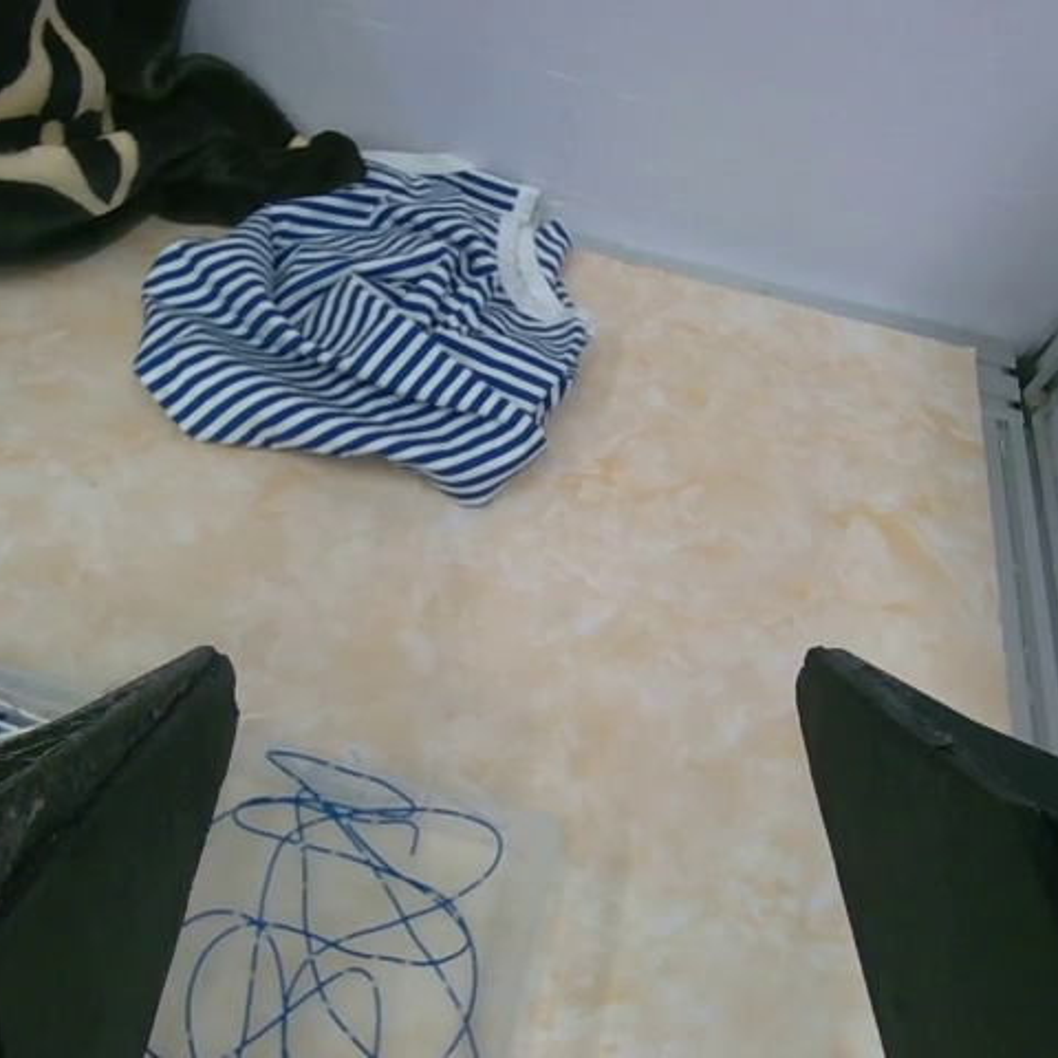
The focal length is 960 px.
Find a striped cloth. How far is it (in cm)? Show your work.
Pixel: (369, 329)
Opposite edges: (160, 258), (577, 359)
Size in the image = √((577 - 160)² + (359 - 258)²) = 429 px
Real size ≈ 23.0 cm
Distance from the camera = focal length × real size / size in the image = 960 × 23.0 / 429 = 51.5 cm
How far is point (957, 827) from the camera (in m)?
0.096
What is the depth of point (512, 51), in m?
0.546
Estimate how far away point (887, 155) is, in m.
0.555
